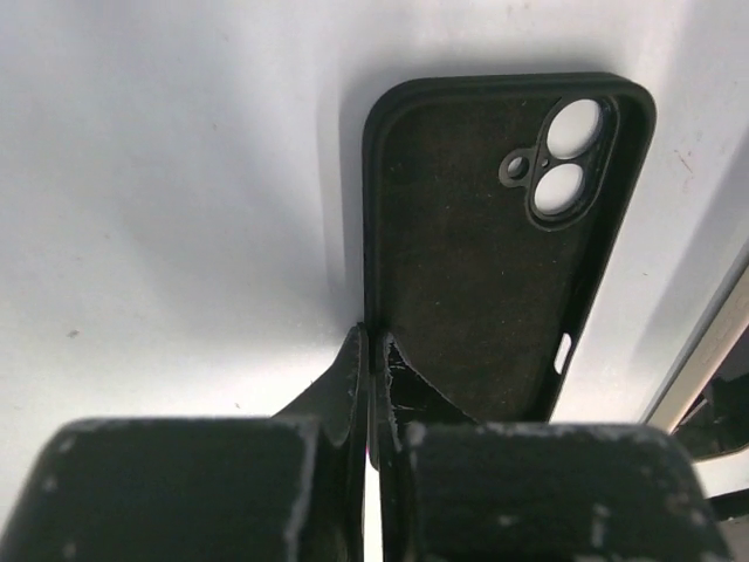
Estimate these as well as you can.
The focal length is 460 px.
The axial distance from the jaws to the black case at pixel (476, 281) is 1.3cm.
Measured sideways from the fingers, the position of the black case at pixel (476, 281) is 3.4cm to the right.
